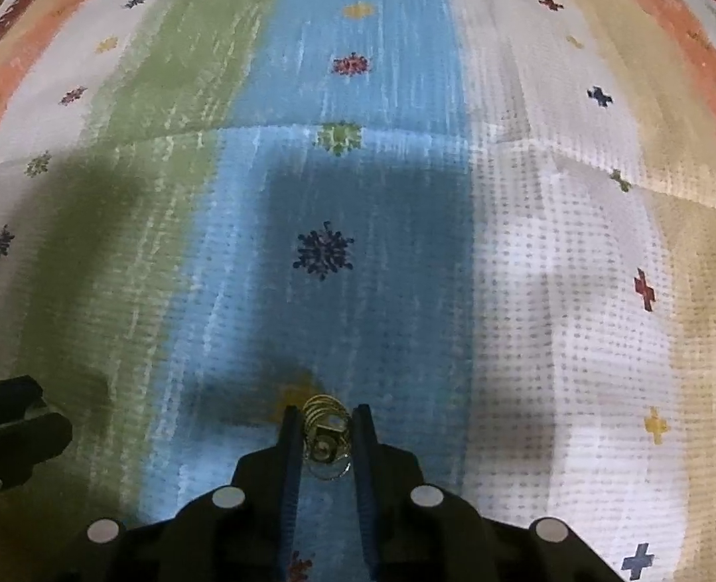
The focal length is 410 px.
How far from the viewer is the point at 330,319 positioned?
0.484 feet

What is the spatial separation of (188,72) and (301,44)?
0.226ft

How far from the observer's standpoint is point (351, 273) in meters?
0.15

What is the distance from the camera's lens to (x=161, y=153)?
18.1 cm

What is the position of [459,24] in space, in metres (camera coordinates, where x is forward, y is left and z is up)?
(0.210, -0.066, 0.168)

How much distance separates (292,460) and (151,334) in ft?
0.30

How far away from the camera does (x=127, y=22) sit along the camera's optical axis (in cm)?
23.7

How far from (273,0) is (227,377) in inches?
9.96

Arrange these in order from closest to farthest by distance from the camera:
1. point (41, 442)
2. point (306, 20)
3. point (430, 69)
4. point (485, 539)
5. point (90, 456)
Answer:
point (485, 539)
point (41, 442)
point (90, 456)
point (430, 69)
point (306, 20)

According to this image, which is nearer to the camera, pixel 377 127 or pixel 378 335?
pixel 378 335

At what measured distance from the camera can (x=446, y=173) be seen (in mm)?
169

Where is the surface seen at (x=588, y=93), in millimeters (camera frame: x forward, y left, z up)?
(188, -134, 115)

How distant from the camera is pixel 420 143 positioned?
17.5 centimetres

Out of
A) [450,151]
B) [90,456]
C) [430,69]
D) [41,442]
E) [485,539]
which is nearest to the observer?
[485,539]

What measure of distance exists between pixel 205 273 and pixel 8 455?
0.10 metres

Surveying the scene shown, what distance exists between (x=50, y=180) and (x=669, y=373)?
1.083ft

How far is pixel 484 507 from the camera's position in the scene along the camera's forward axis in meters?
0.12

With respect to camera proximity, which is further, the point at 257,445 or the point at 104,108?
the point at 104,108

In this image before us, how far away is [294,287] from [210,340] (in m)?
0.04

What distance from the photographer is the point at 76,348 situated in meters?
0.15

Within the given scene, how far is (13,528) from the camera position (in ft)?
0.38

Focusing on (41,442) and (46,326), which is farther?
(46,326)

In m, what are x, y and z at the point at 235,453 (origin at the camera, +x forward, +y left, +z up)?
(0.130, 0.043, -0.057)
